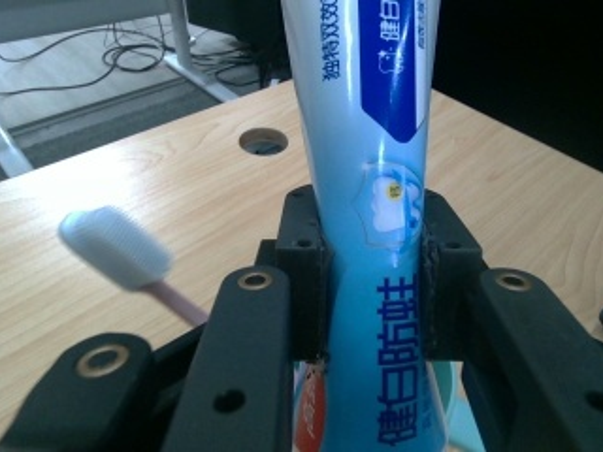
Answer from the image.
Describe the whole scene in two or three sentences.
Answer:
A black two-finger gripper is at a blue and white toothpaste tube with Chinese lettering, above a light wood-grain desk. A toothbrush with a pale head and pinkish handle sticks out to the left, and there is a round cable hole in the desktop. Loose black cables lie on the floor in the background.
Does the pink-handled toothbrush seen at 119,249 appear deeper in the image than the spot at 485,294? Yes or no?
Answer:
yes
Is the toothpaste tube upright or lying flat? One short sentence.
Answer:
The toothpaste tube is upright.
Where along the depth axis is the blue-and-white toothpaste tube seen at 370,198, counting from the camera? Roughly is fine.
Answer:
3 inches
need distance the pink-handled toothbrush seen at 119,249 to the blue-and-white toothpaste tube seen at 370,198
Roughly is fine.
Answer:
3 inches
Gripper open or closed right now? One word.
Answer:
Closed
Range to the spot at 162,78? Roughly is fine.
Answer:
66 inches
